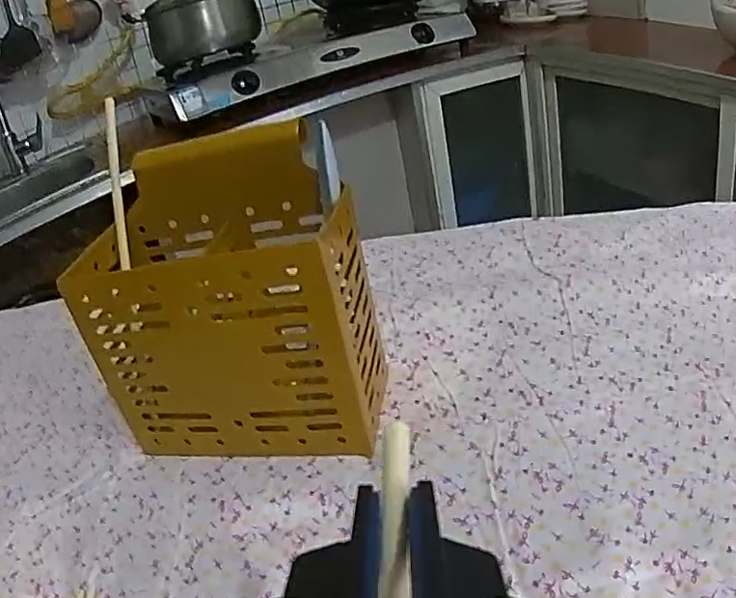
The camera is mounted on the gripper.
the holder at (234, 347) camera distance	292mm
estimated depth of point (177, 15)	1069mm
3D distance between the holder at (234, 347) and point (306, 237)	82mm
